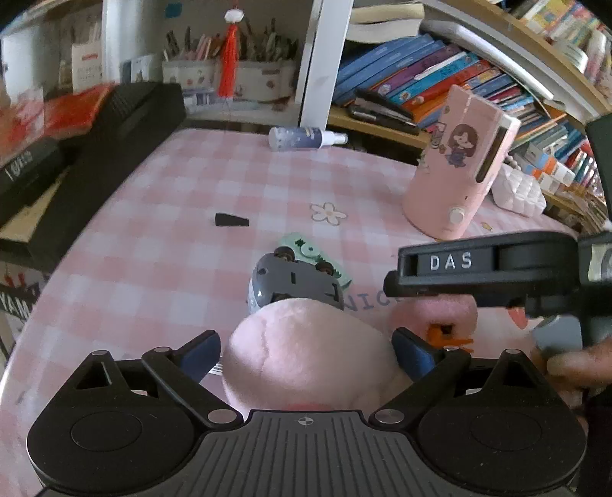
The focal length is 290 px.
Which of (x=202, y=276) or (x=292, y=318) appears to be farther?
(x=202, y=276)

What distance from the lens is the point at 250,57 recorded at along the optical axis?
0.46m

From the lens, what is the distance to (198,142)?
361 mm

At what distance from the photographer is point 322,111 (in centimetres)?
38.3

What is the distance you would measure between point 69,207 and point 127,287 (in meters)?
0.13

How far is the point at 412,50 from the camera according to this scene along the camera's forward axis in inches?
14.31

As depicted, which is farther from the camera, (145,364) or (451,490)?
(145,364)

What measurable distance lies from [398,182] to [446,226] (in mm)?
118

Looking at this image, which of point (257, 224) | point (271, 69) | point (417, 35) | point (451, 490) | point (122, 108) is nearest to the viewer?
point (451, 490)

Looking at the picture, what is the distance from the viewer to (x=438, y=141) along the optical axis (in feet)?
0.81

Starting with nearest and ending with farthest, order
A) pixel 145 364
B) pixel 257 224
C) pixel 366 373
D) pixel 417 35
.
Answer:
pixel 145 364
pixel 366 373
pixel 257 224
pixel 417 35

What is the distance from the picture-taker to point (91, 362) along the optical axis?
0.235 feet

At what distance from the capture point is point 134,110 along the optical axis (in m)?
0.30

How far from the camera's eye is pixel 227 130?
40.8cm

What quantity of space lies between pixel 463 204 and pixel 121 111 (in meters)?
0.45

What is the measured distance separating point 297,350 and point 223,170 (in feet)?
0.91

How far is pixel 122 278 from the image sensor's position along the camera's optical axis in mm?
193

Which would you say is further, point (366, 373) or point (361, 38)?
point (361, 38)

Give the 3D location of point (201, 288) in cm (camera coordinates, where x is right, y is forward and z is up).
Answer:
(-7.9, 20.3, -1.8)

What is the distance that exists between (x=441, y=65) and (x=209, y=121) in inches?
16.55

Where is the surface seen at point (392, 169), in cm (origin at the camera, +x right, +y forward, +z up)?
(12.6, 39.9, 14.2)

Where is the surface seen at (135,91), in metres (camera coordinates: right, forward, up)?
(-0.274, 0.332, 0.275)

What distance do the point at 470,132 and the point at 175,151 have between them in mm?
353
